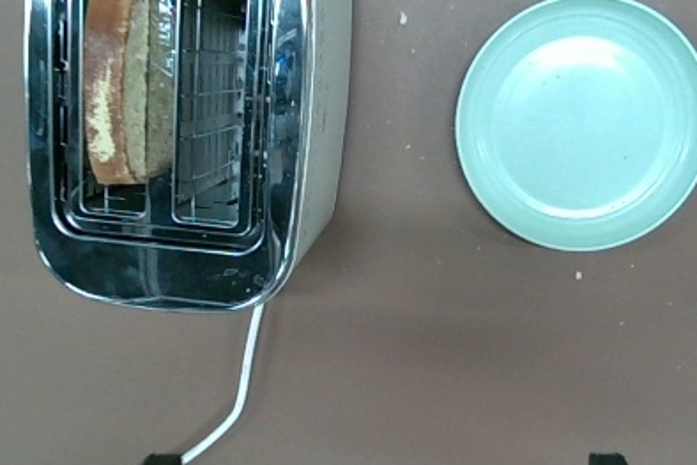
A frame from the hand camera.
the plate near 586,103 depth estimate (centimeters) = 54.1
object width the plate near 586,103 (centimeters) = 19.8
